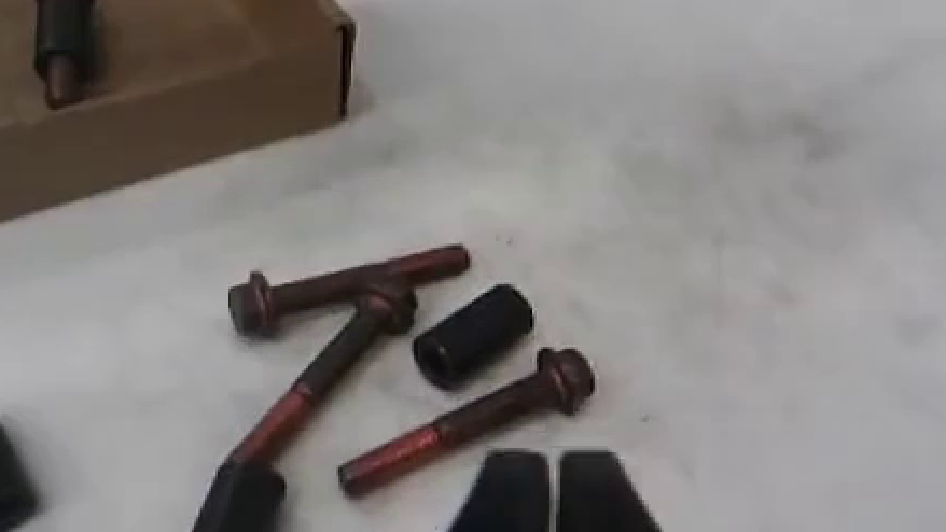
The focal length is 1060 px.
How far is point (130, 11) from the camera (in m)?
0.41
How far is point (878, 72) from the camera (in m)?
0.46
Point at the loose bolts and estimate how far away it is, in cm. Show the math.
Pixel: (464, 418)
Opposite edges: (339, 469), (589, 370)
Span in pixels = √((589 − 339)² + (469 − 370)²) = 269 px
Real span ≈ 7.3 cm
Distance = focal length × real span / span in pixels = 1060 × 7.3 / 269 = 28.8 cm
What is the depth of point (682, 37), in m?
0.46
